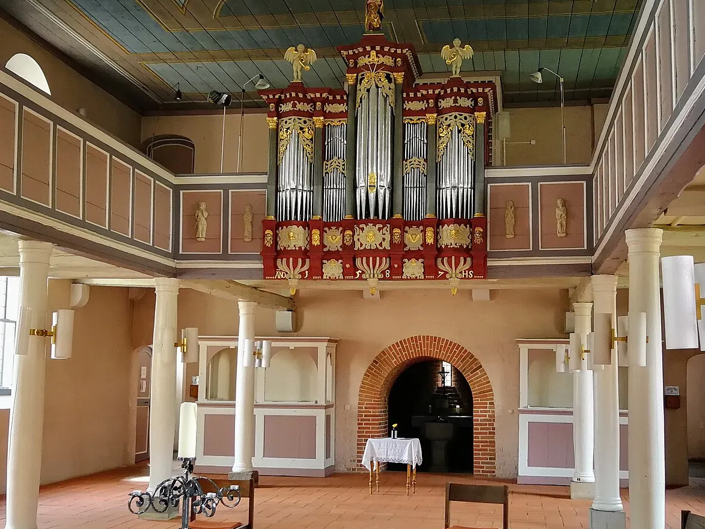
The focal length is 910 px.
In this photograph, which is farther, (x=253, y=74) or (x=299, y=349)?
(x=299, y=349)

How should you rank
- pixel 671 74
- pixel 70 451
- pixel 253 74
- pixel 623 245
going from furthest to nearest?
pixel 70 451
pixel 253 74
pixel 623 245
pixel 671 74

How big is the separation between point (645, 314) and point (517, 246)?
3.23 meters

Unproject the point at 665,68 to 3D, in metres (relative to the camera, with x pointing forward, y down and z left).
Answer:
(5.22, -1.12, -1.79)

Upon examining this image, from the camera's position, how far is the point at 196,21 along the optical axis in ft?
34.4

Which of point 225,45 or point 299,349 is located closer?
point 225,45

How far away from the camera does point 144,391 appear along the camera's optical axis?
730 inches

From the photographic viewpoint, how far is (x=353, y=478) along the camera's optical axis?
15.9 meters

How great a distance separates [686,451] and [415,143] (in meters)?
8.05

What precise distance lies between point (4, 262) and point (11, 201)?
3354 millimetres

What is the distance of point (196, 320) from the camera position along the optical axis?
17659 mm

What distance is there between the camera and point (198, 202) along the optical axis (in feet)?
37.3

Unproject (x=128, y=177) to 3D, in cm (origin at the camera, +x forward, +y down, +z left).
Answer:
(1013, -95, 246)

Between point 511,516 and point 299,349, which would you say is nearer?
point 511,516

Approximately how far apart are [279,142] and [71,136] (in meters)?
2.86

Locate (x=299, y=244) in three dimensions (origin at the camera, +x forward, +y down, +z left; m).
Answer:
(10.78, -0.23, 0.63)

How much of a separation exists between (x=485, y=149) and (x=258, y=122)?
17.2ft

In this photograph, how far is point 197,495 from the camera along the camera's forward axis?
15.7 feet

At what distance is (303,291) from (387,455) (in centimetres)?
449

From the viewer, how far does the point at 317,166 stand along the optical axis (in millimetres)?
10864

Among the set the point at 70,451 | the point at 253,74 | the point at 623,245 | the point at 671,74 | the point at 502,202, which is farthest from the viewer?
the point at 70,451

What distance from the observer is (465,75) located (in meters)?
12.2

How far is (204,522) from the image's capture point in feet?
25.9
